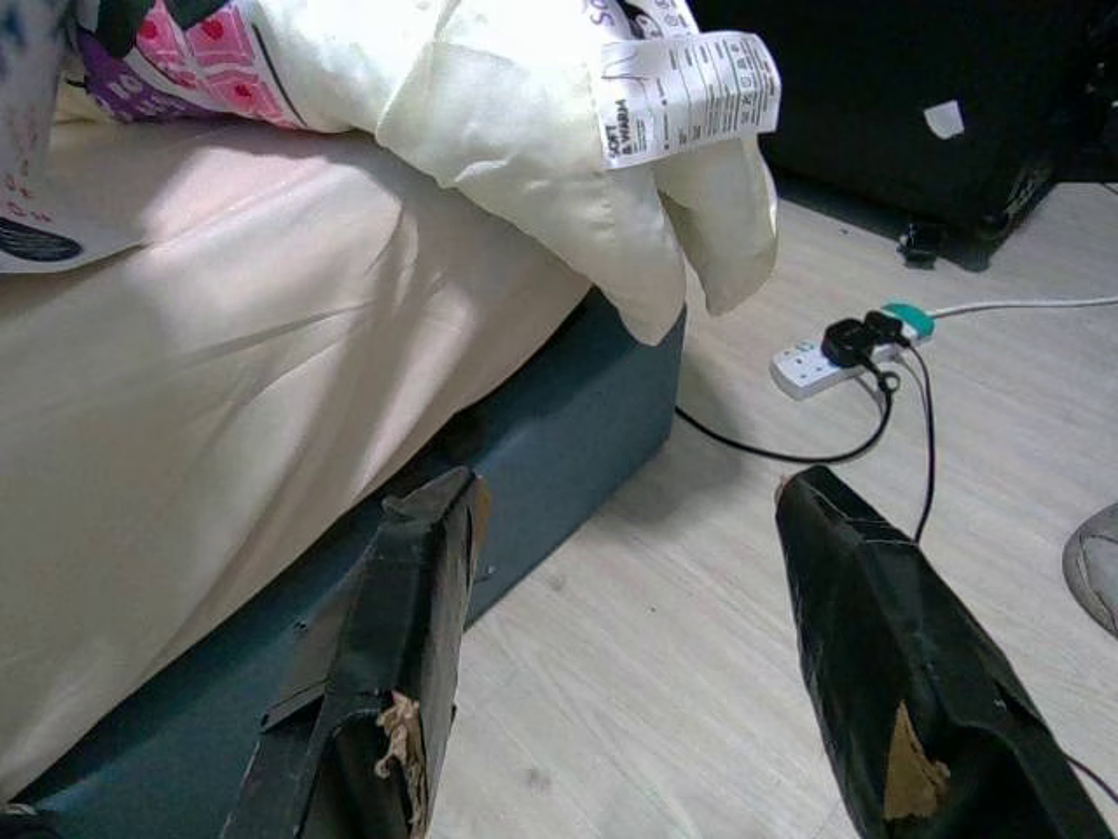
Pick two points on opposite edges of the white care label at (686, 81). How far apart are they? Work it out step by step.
True size ≈ 4.9 cm
Opposite edges: (679, 35), (696, 146)
Size in the image = sqrt((696 - 679)^2 + (146 - 35)^2) = 112 px
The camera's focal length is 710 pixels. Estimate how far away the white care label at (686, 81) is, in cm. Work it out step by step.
Distance from the camera = focal length * true size / size in the image = 710 * 4.9 / 112 = 31.1 cm
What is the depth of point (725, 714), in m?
0.599
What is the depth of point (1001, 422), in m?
0.768
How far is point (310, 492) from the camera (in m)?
0.388
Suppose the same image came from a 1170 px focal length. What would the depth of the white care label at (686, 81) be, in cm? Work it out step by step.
Distance from the camera = focal length * true size / size in the image = 1170 * 4.9 / 112 = 51.2 cm
